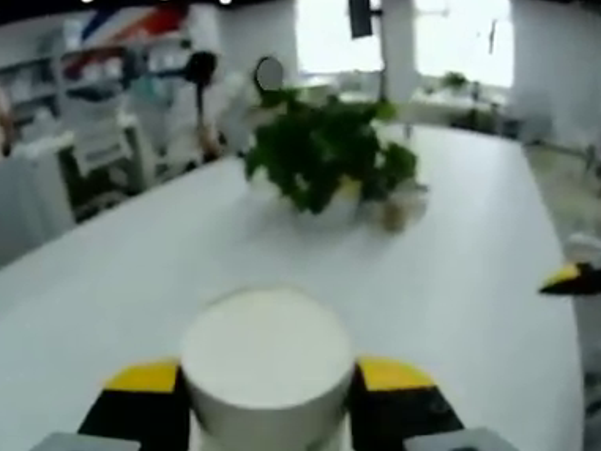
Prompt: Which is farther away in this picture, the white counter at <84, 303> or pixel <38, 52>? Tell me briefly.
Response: Pixel <38, 52> is farther.

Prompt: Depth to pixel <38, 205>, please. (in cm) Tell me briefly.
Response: Somewhere near 71 cm.

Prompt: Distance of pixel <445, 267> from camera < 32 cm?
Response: no

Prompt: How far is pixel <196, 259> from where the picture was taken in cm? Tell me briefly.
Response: Looks like 67 cm.

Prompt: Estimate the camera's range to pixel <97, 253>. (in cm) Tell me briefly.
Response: Around 69 cm.

